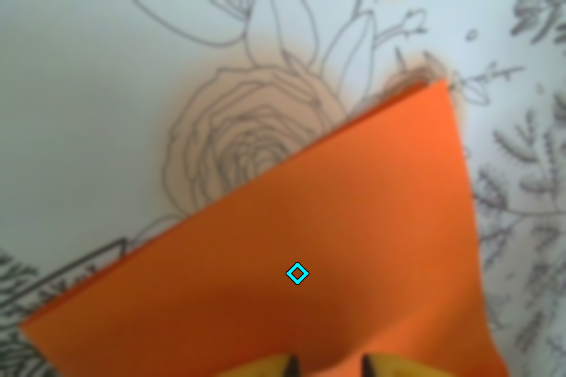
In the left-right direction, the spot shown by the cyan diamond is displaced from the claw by 0.3 inches to the left.
